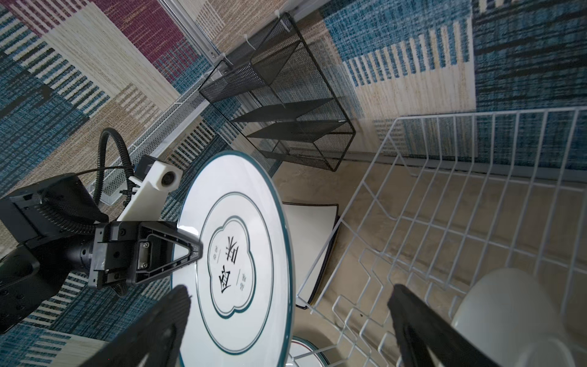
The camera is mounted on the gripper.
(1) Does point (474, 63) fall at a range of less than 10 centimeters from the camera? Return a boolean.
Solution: false
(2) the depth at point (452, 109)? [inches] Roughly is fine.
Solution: 15 inches
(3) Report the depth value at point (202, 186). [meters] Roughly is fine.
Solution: 0.23 meters
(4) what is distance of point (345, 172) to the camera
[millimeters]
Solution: 598 millimeters
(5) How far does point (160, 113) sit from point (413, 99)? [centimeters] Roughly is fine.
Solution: 68 centimeters
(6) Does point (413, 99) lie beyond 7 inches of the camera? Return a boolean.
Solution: true
